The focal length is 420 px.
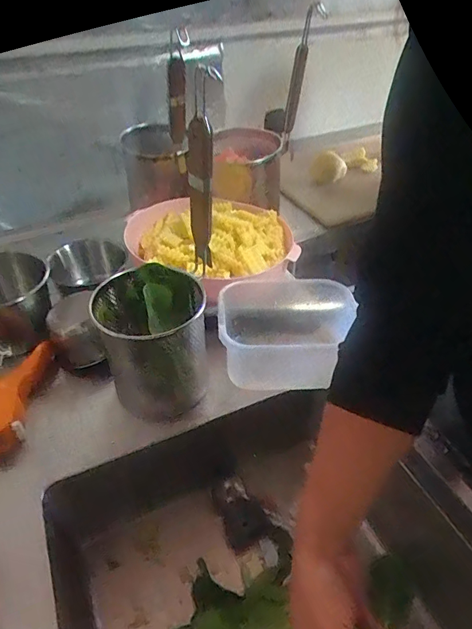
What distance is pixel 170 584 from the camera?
592mm

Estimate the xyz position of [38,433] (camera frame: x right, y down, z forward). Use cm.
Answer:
(-25.4, 15.3, 54.1)

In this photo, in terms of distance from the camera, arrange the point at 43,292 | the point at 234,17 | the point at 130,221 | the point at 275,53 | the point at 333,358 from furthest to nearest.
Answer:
the point at 275,53 > the point at 234,17 > the point at 130,221 > the point at 43,292 > the point at 333,358

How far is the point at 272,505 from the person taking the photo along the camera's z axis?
666mm

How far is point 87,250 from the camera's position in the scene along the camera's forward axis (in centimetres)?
71.8

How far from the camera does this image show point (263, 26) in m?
0.982

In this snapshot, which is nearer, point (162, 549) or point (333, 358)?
point (333, 358)

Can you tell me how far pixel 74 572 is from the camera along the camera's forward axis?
0.565 meters

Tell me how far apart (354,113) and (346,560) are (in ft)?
4.272

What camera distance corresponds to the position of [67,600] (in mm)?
546

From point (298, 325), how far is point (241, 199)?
0.278 meters

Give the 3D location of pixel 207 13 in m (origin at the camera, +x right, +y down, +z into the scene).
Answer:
(-0.062, -0.648, 0.908)

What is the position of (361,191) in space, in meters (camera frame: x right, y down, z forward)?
(0.309, -0.303, 1.041)

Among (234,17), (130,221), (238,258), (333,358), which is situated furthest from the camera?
(234,17)

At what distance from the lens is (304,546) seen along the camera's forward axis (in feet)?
1.238

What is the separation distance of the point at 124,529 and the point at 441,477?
44.6 centimetres

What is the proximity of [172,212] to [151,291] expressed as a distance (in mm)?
310

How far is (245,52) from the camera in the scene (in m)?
1.016

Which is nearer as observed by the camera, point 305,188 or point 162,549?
point 162,549

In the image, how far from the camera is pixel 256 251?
67.8cm

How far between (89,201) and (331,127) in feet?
2.502

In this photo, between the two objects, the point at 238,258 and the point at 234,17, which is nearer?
the point at 238,258

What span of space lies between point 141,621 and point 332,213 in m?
0.879
